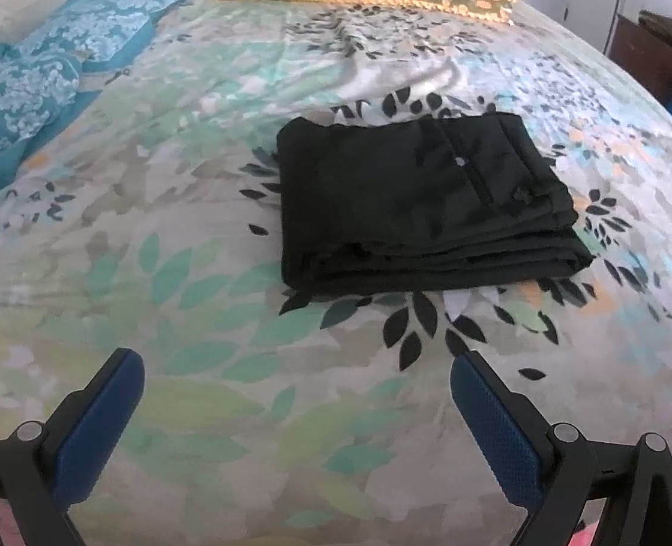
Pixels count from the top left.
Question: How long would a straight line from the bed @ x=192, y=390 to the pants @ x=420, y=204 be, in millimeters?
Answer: approximately 243 millimeters

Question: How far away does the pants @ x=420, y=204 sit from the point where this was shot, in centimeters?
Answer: approximately 32.0 centimeters

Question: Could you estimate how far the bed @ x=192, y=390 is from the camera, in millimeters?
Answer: approximately 246 millimeters

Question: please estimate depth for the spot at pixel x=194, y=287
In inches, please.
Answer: approximately 12.0 inches

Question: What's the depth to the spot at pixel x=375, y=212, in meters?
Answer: approximately 0.318 meters

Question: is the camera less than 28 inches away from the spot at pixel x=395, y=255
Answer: yes

